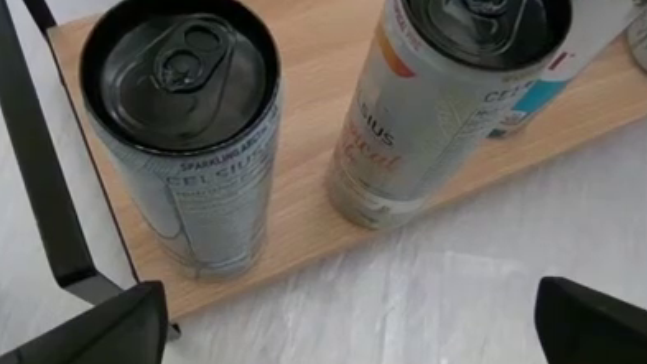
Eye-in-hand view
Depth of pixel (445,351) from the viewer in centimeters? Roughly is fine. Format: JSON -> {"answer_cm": 32}
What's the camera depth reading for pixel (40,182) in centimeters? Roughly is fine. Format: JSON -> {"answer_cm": 15}
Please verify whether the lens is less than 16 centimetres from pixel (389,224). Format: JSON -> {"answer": false}
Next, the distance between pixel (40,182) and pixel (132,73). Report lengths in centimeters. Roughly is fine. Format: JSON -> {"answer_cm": 4}
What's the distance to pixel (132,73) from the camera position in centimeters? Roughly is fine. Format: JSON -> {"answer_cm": 15}
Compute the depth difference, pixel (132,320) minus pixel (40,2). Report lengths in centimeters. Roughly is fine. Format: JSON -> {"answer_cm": -22}
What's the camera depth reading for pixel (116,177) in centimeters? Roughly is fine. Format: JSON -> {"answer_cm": 29}
